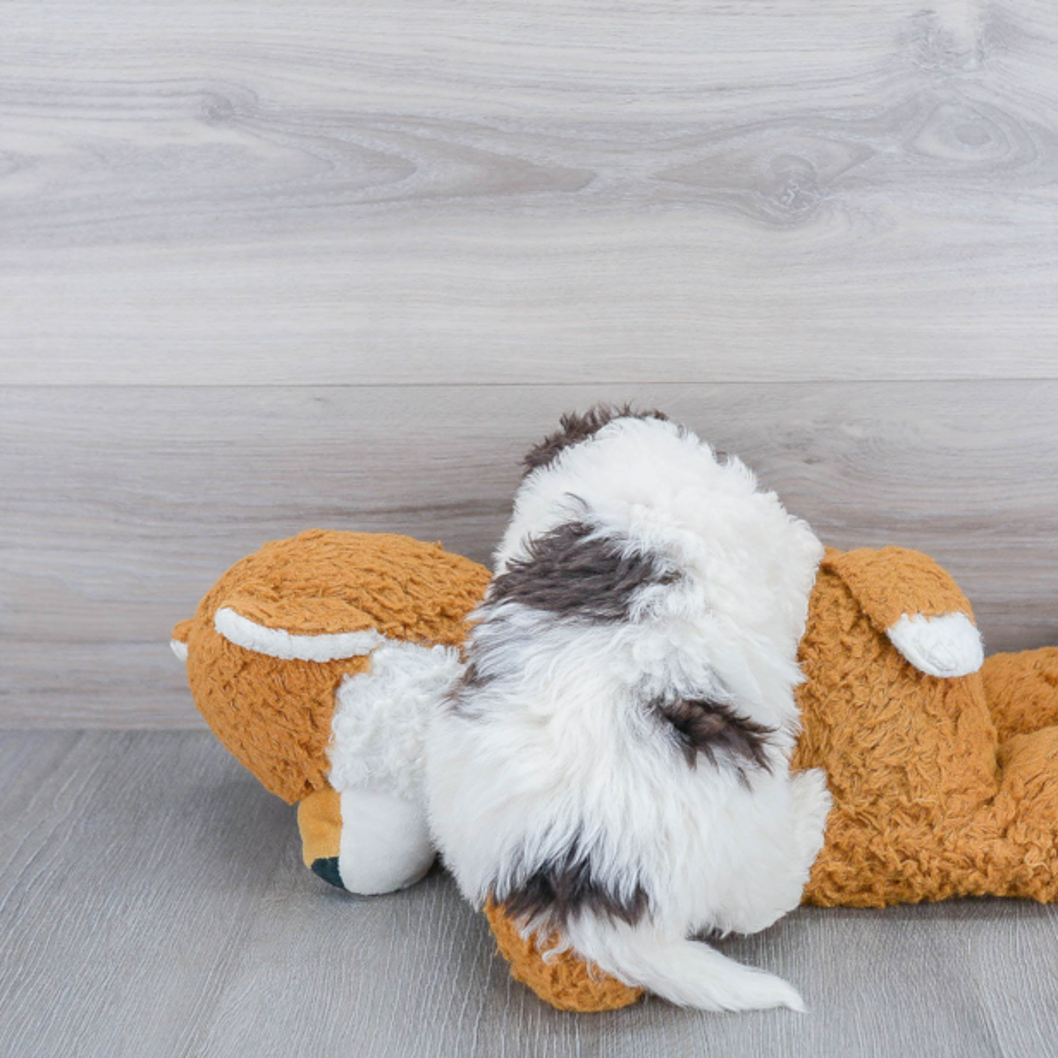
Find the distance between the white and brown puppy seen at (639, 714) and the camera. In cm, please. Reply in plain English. Estimated at 73.2 centimetres.
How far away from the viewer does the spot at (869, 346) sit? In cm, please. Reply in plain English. Around 94.7 centimetres.
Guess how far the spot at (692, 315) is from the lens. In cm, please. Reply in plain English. The camera is 94.2 centimetres from the spot at (692, 315).
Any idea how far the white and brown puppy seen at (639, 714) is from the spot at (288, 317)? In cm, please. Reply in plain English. Estimated: 38.3 centimetres.
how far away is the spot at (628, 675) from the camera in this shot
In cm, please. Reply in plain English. Close to 73.3 centimetres.
